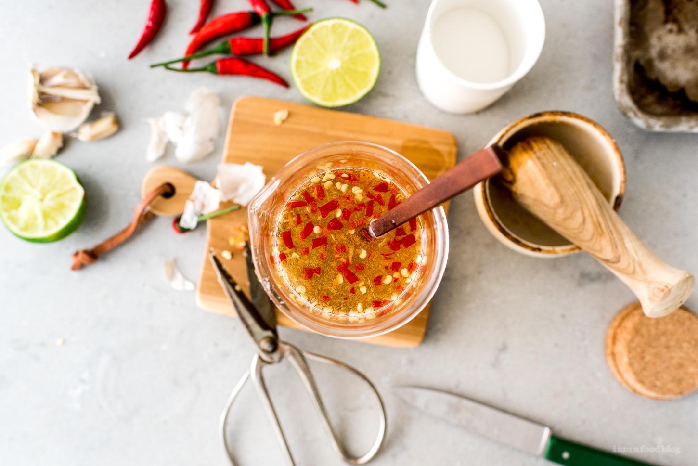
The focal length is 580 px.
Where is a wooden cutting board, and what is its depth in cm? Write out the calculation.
Location: (296, 141)
Endpoints: (209, 231), (449, 133)
Apparent size = sqrt((449 - 209)^2 + (231 - 133)^2) = 259 px
Physical size ≈ 14.5 cm
Distance = focal length * physical size / apparent size = 580 * 14.5 / 259 = 32.5 cm
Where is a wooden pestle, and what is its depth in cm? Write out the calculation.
Location: (591, 222)
Endpoints: (511, 148), (680, 304)
Apparent size = sqrt((680 - 511)^2 + (304 - 148)^2) = 230 px
Physical size ≈ 10.8 cm
Distance = focal length * physical size / apparent size = 580 * 10.8 / 230 = 27.2 cm
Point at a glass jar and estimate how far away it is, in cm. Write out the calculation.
Location: (274, 209)
Endpoints: (277, 173), (421, 310)
Apparent size = sqrt((421 - 277)^2 + (310 - 173)^2) = 199 px
Physical size ≈ 9.5 cm
Distance = focal length * physical size / apparent size = 580 * 9.5 / 199 = 27.7 cm
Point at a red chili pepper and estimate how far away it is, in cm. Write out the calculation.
Location: (242, 46)
Endpoints: (150, 65), (310, 25)
Apparent size = sqrt((310 - 150)^2 + (65 - 25)^2) = 165 px
Physical size ≈ 9.7 cm
Distance = focal length * physical size / apparent size = 580 * 9.7 / 165 = 34.1 cm
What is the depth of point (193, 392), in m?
0.347
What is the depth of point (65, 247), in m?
0.352
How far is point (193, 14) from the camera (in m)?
0.350
